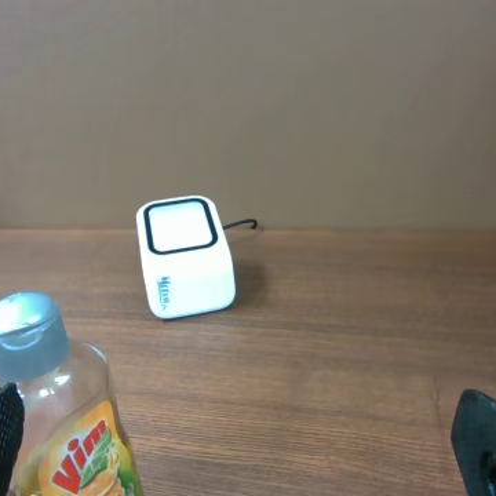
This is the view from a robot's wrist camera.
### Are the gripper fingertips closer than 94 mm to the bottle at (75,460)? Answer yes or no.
No.

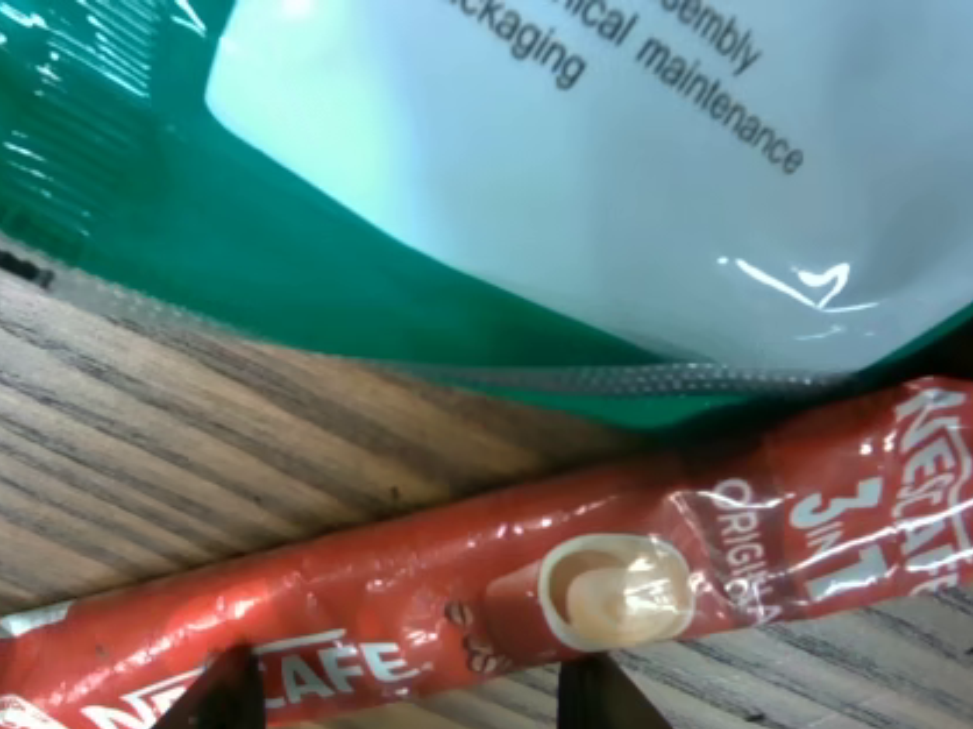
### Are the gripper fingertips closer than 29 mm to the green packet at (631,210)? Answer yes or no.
No.

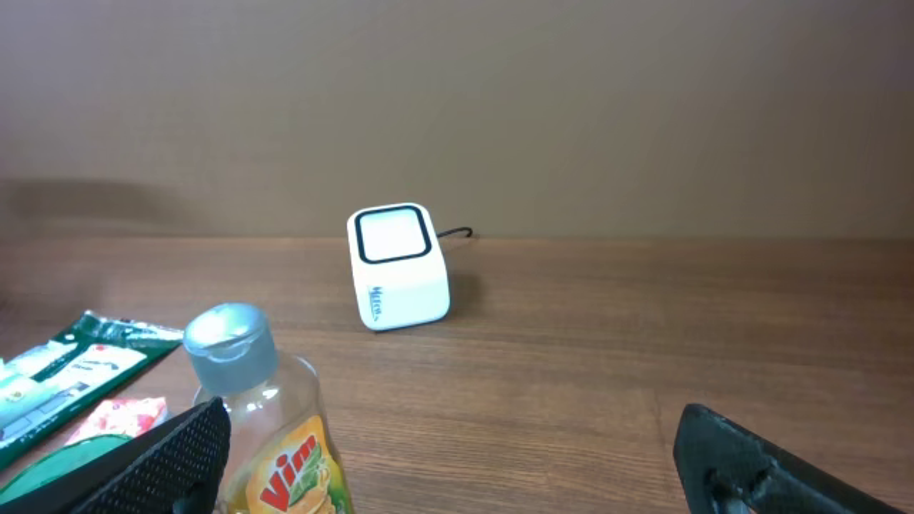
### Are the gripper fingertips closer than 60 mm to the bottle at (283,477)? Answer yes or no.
No.

